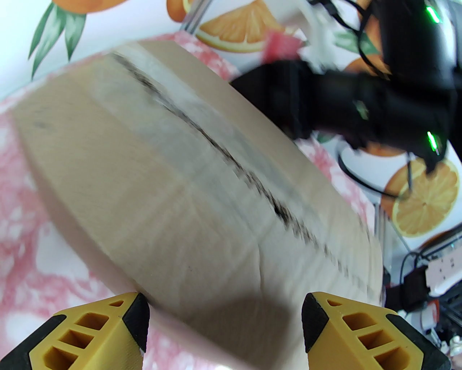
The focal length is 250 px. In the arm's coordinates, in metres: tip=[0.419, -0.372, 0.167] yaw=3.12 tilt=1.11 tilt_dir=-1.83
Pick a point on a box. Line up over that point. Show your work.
Box: at (162, 188)
Where the gripper would land: (212, 298)
Offset right in the picture ≈ -0.027 m
Offset up in the picture ≈ 0.039 m
Picture right, in the arm's axes = (cos(yaw), sin(yaw)) = (cos(3.12), sin(3.12)) = (-1.000, 0.022)
Picture up, in the arm's axes = (-sin(yaw), cos(yaw)) = (-0.022, -1.000)
Move = offset right × picture right + offset up × picture up = -0.027 × (-1.000, 0.022) + 0.039 × (-0.022, -1.000) = (0.026, -0.040) m
Target = tip + move = (0.419, -0.372) + (0.026, -0.040) = (0.445, -0.412) m
Distance to move = √(0.026² + (-0.040)²) = 0.048 m
Lined up already (within 0.02 m)? 0.048 ≥ 0.02, so no
